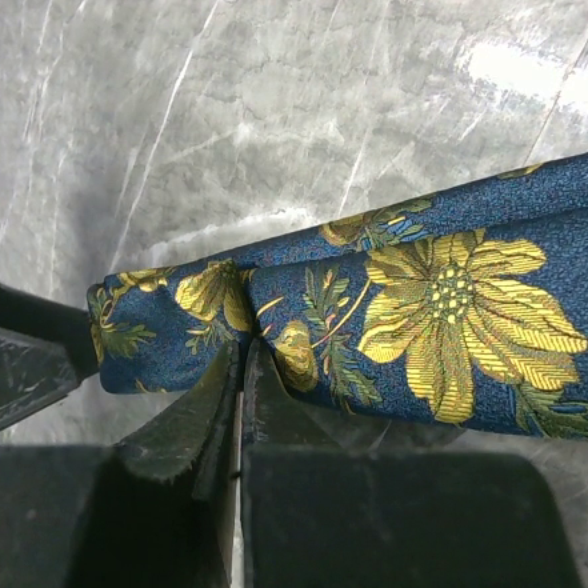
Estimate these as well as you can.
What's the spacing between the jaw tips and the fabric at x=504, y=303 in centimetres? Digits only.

7.9

